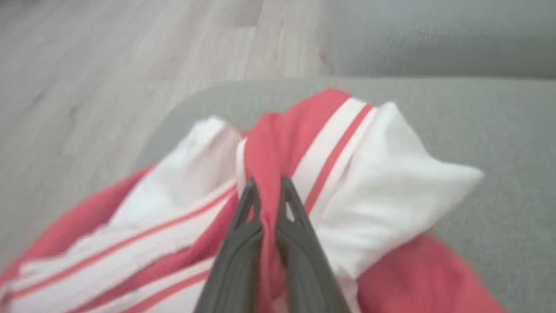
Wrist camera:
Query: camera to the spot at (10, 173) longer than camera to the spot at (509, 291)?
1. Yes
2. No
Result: 1. Yes
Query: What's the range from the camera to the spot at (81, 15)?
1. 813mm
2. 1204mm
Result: 2. 1204mm
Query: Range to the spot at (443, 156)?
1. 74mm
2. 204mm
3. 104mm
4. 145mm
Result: 2. 204mm
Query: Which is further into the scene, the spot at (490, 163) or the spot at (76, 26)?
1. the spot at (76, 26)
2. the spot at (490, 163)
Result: 1. the spot at (76, 26)
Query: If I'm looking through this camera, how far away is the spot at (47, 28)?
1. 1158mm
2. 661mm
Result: 1. 1158mm
